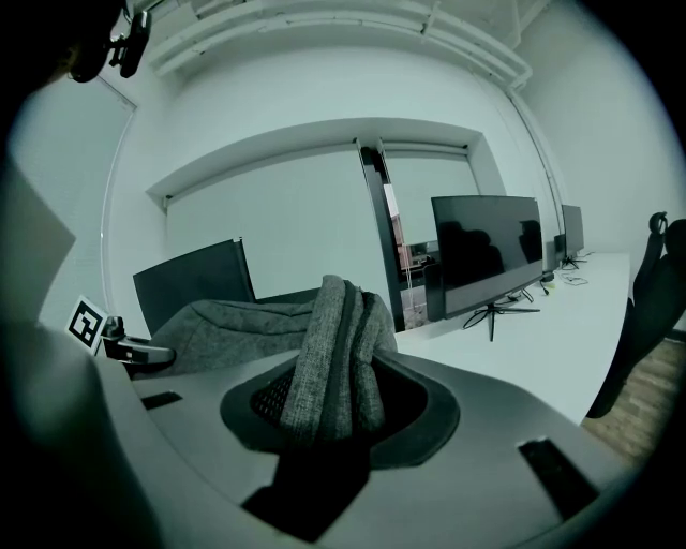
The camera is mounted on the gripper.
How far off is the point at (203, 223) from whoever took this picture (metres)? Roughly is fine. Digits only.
0.71
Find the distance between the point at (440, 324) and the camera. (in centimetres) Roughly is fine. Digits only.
59
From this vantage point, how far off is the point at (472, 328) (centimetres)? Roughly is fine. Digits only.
48
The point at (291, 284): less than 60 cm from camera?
no
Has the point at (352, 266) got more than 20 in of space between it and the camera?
yes
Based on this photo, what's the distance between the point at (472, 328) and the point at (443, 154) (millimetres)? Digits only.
1068
